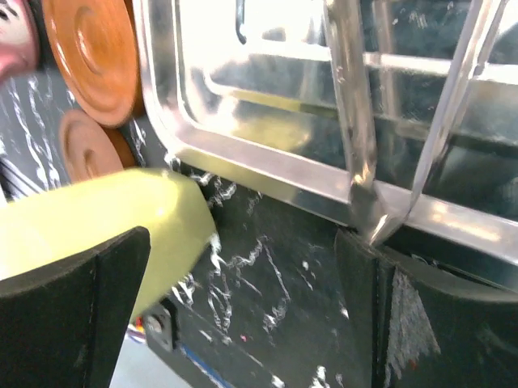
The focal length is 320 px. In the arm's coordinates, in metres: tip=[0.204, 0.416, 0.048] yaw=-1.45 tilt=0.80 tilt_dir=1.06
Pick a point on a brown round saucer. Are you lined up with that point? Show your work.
Brown round saucer: pixel (91, 32)
Spot straight below the gripper: (281, 208)
Error right in the picture: about -0.147 m
Error up in the picture: about 0.086 m
Picture right, in the arm's axes = (cos(yaw), sin(yaw)) = (cos(-1.45), sin(-1.45)) = (0.121, -0.993)
Picture up, in the arm's axes = (-sin(yaw), cos(yaw)) = (0.993, 0.121)
Move = error right * picture right + error up * picture up = -0.147 * (0.121, -0.993) + 0.086 * (0.993, 0.121) = (0.068, 0.156) m
Target = tip + move = (0.204, 0.416) + (0.068, 0.156) = (0.272, 0.572) m
Length of the move = sqrt(0.068^2 + 0.156^2) = 0.170 m
Lined up (within 0.02 m)? 0.170 >= 0.02, so no
